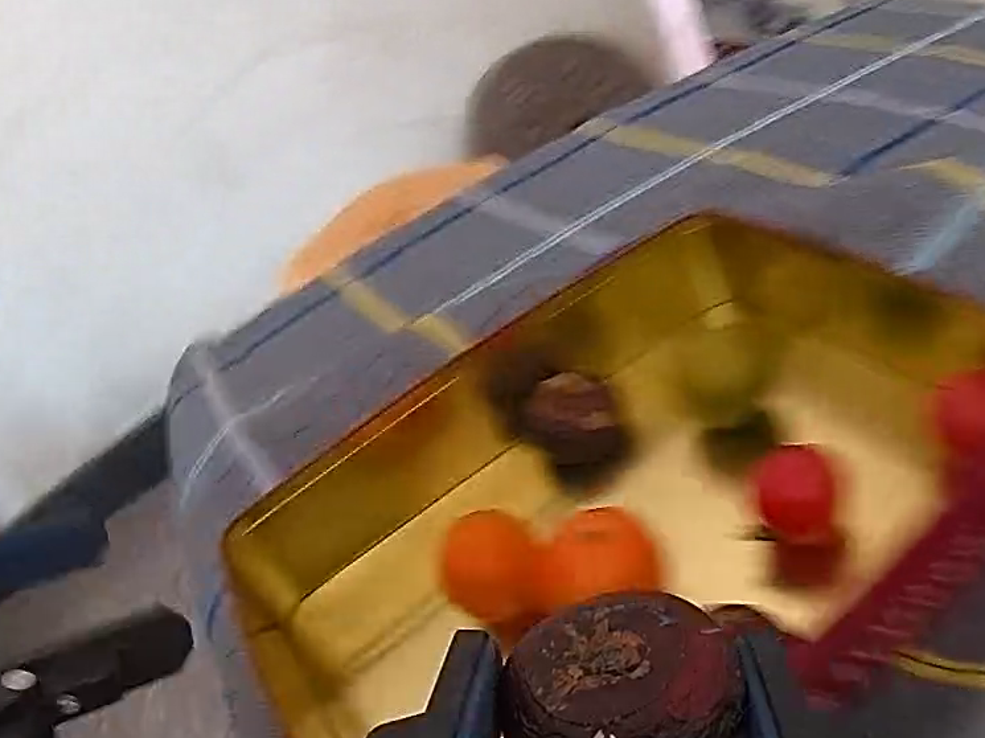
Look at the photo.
Query: Is it correct to say that the green fruit located at 723,367 sits nearer to the camera than the dark brown fruit located at 620,695?
Result: No
Query: Would the small orange fruit located at 599,552 have a bigger row number than the green fruit located at 723,367 in an image array where row 0 is the top?
Result: Yes
Query: Assuming identical actual sizes, which would cover fewer pixels: the dark brown fruit located at 620,695 or the green fruit located at 723,367?
Result: The green fruit
